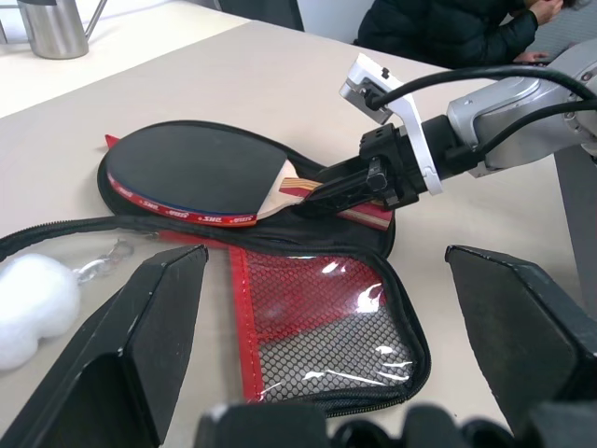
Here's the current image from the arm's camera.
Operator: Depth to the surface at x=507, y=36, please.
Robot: About 1.067 m from the camera.
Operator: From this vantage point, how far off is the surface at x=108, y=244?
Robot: Its depth is about 0.273 m.
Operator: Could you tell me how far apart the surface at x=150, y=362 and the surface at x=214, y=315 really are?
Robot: 0.179 m or so.
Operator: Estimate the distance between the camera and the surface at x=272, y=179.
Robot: The camera is 0.335 m from the surface at x=272, y=179.
